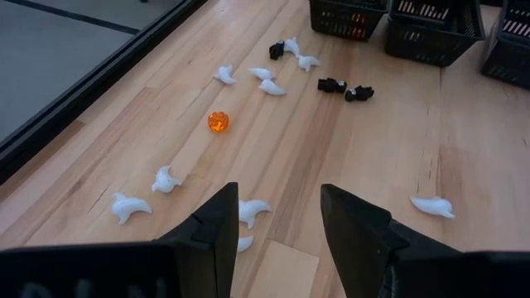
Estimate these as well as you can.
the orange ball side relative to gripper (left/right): left
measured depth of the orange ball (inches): 11.3
